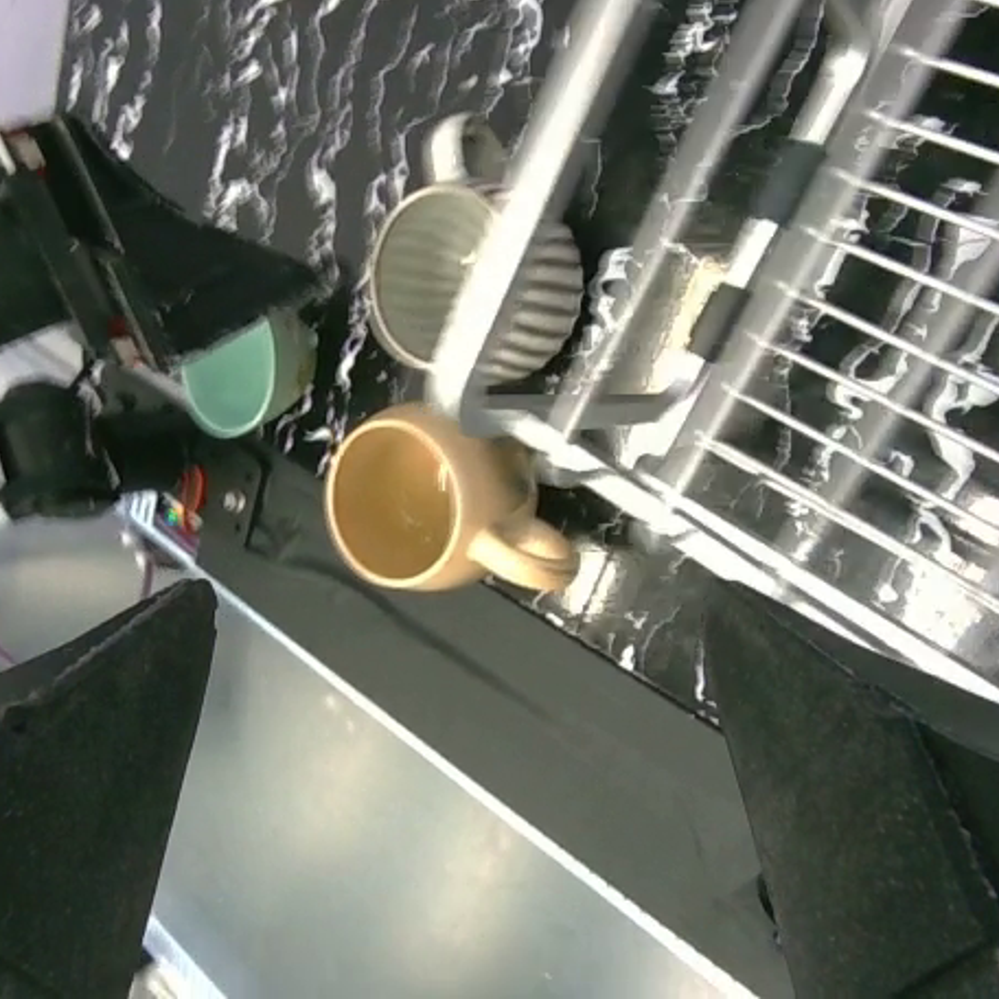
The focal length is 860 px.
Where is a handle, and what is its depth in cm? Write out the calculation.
Location: (529, 555)
Opposite edges: (482, 530), (572, 575)
Apparent span = √((572 − 482)² + (575 − 530)²) = 101 px
Actual span ≈ 4.8 cm
Distance from the camera = focal length × actual span ÷ apparent span = 860 × 4.8 ÷ 101 = 40.9 cm
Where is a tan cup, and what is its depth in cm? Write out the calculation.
Location: (430, 504)
Opposite edges: (327, 498), (535, 498)
Apparent span = 535 − 327 = 208 px
Actual span ≈ 10.9 cm
Distance from the camera = focal length × actual span ÷ apparent span = 860 × 10.9 ÷ 208 = 45.1 cm
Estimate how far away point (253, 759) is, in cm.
64.9
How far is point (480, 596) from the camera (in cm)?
51.0
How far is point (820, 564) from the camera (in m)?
0.399
